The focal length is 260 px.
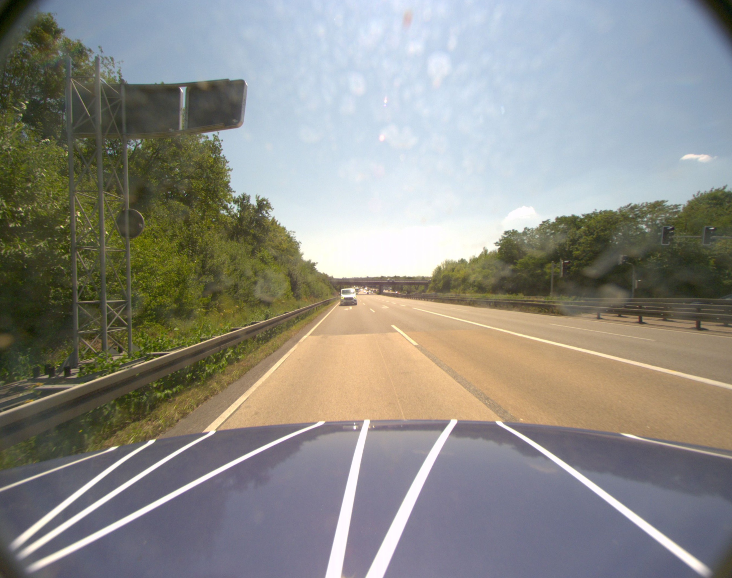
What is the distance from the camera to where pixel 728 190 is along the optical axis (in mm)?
38145

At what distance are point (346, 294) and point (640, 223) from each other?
45.1 metres

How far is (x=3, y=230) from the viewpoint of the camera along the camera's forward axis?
4.77 meters

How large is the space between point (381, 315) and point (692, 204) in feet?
186

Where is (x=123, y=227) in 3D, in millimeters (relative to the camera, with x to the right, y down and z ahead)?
(-4810, -1277, 5073)

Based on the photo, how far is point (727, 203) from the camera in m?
38.0

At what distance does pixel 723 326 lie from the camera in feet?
30.4

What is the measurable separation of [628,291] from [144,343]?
184ft

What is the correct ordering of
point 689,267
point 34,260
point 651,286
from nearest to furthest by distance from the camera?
point 34,260 < point 689,267 < point 651,286

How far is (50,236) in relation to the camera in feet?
17.0

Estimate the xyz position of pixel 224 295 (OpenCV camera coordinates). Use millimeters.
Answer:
(-7799, 175, 14007)

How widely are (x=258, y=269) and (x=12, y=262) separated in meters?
13.9

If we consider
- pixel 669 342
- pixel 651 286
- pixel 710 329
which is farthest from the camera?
pixel 651 286

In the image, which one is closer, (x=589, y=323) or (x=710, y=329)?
(x=710, y=329)

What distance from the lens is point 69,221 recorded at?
511cm

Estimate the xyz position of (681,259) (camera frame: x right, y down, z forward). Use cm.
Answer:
(4081, -420, 3340)

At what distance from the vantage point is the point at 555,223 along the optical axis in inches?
1978

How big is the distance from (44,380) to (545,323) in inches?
678

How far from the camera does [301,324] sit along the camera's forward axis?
13164 mm

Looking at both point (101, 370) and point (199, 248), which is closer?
point (101, 370)

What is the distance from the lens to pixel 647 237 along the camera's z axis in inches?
1452

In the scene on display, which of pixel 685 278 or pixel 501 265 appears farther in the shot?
pixel 501 265

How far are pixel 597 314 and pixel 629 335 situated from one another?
5.25m
